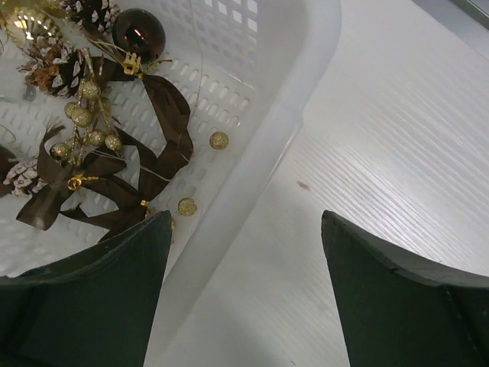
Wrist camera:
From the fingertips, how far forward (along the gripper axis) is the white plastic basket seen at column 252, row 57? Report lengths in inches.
4.4 inches
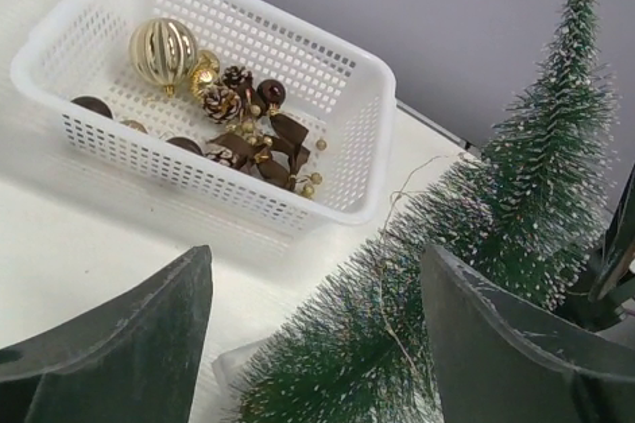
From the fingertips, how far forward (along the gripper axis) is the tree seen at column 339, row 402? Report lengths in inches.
0.8 inches
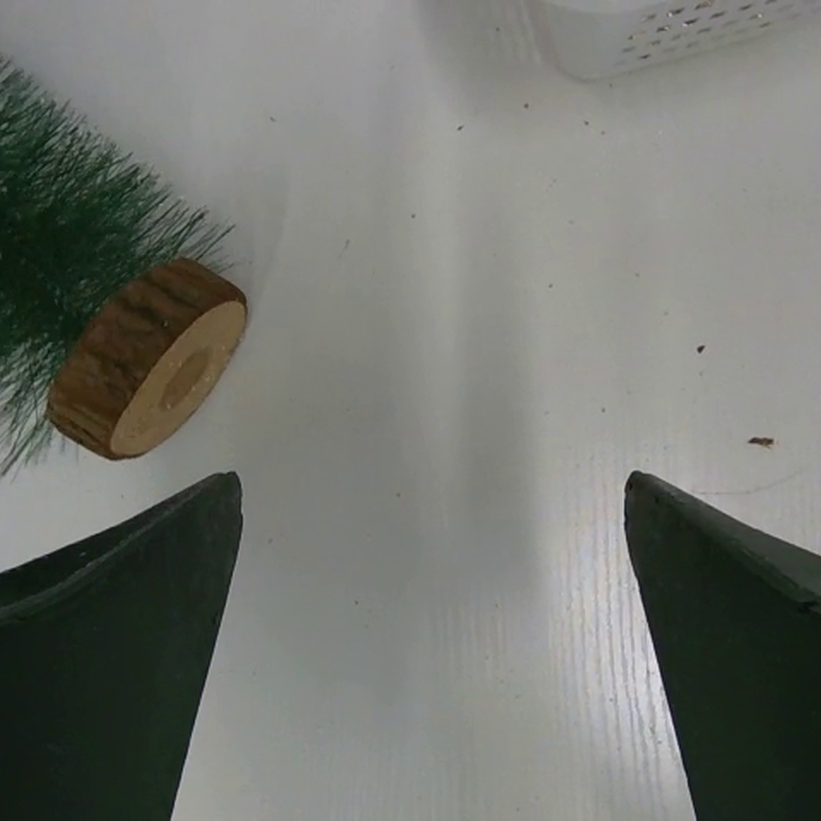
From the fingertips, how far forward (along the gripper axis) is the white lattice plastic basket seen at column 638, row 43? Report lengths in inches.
8.1 inches
